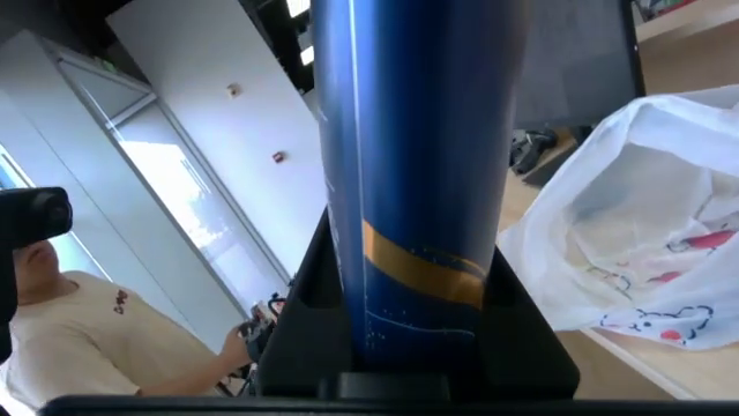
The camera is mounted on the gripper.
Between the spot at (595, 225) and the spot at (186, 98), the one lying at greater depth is the spot at (186, 98).
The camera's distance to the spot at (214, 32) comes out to 381 cm.
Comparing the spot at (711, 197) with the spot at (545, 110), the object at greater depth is the spot at (545, 110).
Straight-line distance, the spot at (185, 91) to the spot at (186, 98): 7 cm.
